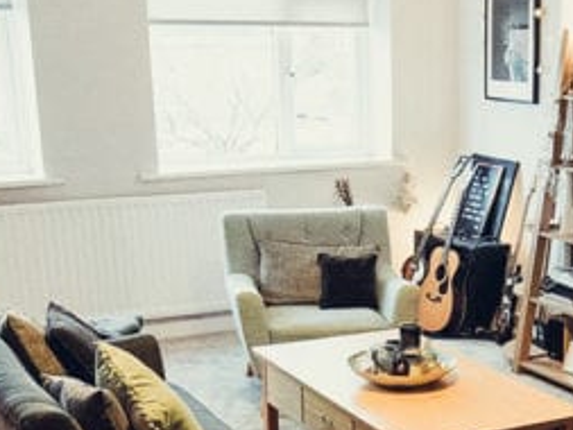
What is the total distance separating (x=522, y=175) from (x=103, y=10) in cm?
215

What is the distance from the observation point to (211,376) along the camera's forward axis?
14.7ft

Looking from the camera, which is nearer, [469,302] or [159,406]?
[159,406]

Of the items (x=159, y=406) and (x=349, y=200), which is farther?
(x=349, y=200)

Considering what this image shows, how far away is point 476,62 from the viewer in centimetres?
523

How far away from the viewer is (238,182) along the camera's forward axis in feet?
16.9

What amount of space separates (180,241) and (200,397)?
1003mm

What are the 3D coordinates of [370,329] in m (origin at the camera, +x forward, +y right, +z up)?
(4.10, 0.36, -0.47)

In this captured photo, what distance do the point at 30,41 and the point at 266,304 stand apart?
5.15 feet

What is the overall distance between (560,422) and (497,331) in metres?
2.07

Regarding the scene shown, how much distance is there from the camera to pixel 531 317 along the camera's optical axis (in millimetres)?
4348

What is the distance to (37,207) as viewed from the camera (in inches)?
187

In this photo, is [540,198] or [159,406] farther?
[540,198]

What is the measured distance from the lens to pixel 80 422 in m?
2.28

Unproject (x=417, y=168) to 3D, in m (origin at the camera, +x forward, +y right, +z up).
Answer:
(5.48, 0.74, 0.26)

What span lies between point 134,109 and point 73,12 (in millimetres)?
518

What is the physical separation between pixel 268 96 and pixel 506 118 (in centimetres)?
126

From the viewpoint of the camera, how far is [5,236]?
15.5 ft

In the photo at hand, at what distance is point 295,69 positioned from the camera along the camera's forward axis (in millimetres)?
5348

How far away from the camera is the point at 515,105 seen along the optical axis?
4.96 m

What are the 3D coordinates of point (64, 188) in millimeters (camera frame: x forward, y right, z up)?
(4865, -994, 123)
